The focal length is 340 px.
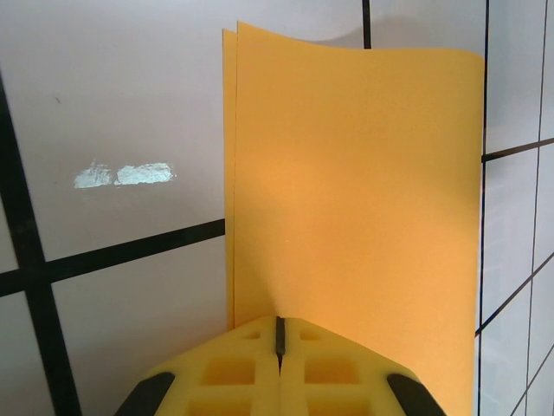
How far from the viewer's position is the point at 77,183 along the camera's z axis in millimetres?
63

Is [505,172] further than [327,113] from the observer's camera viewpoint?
Yes

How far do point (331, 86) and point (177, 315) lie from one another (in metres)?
0.075

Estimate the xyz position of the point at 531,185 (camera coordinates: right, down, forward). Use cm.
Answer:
(18.0, -1.8, 23.9)

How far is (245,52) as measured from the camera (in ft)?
0.270

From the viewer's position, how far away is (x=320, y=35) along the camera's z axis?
3.84 inches

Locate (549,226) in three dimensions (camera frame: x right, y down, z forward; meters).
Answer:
(0.227, 0.014, 0.281)

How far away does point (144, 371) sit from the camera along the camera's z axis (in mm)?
74

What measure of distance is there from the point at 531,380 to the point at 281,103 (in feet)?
1.123

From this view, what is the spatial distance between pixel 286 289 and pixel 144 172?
0.166 ft

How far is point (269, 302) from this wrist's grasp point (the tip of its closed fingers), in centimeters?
0.9

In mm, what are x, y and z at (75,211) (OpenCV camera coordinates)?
(-37, 0, 63)

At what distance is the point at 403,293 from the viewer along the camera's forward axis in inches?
5.24

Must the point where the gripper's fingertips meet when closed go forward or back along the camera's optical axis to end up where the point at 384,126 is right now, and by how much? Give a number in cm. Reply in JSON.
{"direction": "forward", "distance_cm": 2.1}

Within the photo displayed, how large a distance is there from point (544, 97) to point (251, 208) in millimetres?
264

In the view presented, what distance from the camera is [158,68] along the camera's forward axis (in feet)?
0.229

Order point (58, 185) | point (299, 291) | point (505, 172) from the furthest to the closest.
point (505, 172), point (299, 291), point (58, 185)

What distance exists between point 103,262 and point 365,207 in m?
0.080

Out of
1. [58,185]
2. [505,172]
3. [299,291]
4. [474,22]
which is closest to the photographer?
[58,185]

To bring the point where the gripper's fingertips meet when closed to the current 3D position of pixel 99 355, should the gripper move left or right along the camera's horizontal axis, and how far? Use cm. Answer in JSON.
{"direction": "left", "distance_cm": 3.6}

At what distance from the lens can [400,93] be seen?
118mm

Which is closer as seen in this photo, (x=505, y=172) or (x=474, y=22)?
(x=474, y=22)

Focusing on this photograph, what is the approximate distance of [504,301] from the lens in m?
0.224

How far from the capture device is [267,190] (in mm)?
90

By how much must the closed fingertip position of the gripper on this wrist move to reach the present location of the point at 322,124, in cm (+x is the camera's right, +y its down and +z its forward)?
(1.2, -5.9, 0.6)

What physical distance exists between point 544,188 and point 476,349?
0.481 ft
